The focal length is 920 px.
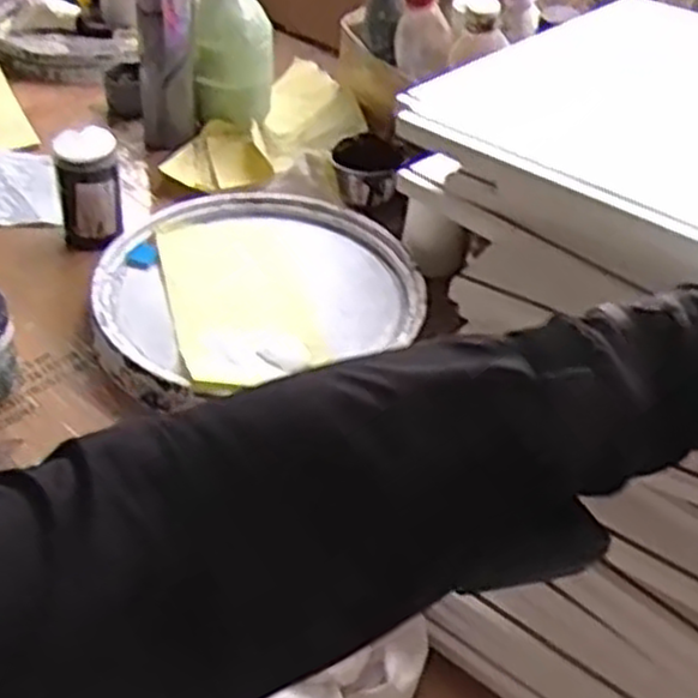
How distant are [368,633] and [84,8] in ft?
3.070

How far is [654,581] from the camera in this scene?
51.1cm

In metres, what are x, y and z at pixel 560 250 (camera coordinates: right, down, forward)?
(0.135, -0.063, 0.599)

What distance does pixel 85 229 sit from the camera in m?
0.821

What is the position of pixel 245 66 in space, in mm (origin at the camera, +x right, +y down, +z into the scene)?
(-107, -292, 956)

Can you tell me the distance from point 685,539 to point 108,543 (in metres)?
0.342

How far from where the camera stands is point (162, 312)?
0.771 meters

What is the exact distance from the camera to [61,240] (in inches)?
32.77

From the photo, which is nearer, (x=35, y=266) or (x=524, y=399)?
(x=524, y=399)

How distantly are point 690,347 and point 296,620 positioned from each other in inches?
7.32

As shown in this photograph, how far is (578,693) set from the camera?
1.788 ft

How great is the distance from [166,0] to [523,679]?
0.653 m

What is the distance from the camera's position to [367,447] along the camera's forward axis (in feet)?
1.046

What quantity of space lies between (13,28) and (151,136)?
9.84 inches

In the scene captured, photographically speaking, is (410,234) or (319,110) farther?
(319,110)

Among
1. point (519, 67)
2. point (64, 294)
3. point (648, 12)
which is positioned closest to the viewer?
point (519, 67)

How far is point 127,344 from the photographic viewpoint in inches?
28.99

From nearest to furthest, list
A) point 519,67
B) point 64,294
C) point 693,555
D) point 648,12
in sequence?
point 693,555 < point 519,67 < point 648,12 < point 64,294

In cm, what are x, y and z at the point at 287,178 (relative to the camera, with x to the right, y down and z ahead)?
(-6.0, -16.5, 89.5)

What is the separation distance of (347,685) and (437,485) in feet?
0.843

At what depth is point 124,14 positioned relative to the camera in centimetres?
106.2

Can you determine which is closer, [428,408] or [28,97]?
[428,408]

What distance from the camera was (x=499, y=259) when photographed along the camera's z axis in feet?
1.995
